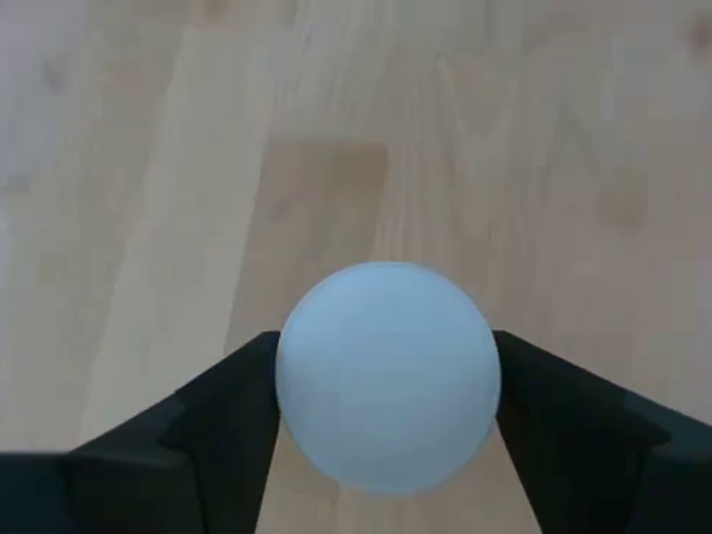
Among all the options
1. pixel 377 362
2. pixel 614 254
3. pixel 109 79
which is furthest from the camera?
pixel 109 79

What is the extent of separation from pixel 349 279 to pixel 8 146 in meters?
0.178

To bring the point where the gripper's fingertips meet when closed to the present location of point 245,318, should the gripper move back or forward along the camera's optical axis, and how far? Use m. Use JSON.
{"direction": "forward", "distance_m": 0.059}

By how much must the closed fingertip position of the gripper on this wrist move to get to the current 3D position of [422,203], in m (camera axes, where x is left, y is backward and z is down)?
(-0.017, -0.067, -0.043)

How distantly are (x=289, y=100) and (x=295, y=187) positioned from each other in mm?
38

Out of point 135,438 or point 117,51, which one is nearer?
point 135,438

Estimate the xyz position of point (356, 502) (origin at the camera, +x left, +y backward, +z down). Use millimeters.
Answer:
(0, -152, 75)

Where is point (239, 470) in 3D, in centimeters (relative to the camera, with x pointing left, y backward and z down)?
(1.9, -7.5, 3.2)

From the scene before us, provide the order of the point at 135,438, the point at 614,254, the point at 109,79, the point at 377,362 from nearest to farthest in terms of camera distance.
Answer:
the point at 135,438 < the point at 377,362 < the point at 614,254 < the point at 109,79

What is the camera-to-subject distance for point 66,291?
6.89 inches

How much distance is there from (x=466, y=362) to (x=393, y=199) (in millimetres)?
97

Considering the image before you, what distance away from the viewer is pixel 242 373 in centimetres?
8.2

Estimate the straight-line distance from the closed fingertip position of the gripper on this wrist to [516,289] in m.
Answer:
0.075

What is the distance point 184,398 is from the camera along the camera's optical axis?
0.073 meters

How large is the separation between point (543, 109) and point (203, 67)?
0.136 metres

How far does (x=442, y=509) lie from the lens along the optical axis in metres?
0.150

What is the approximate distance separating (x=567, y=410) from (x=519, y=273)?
0.098 meters

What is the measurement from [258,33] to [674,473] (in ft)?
0.666

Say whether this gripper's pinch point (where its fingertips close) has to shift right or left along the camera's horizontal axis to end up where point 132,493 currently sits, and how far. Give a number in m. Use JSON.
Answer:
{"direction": "left", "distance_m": 0.029}

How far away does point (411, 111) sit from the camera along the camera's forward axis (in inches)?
7.31

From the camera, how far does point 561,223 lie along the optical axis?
171 millimetres

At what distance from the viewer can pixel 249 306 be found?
170 millimetres

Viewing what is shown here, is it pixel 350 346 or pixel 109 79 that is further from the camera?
pixel 109 79

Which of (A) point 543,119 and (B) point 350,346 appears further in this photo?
(A) point 543,119

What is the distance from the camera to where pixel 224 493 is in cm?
6.9

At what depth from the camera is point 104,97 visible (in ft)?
0.642

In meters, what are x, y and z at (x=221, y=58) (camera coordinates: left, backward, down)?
(0.056, -0.197, -0.086)
